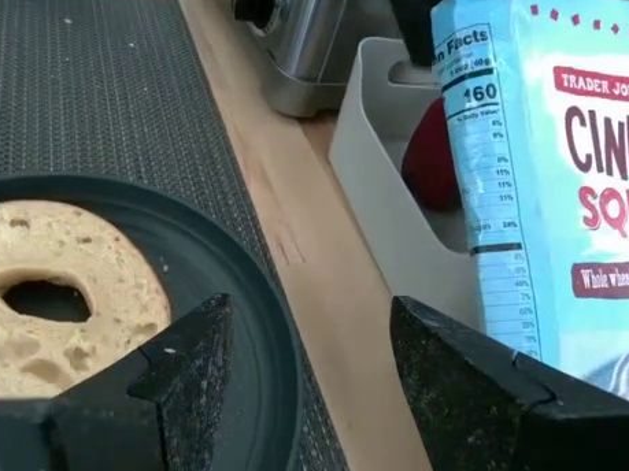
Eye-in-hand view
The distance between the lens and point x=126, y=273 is 18.6 centimetres.
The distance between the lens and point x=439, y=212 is 31.6 centimetres.
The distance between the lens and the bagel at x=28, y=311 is 17.4 centimetres.
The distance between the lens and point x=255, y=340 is 19.8 centimetres.
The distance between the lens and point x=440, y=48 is 16.2 centimetres.
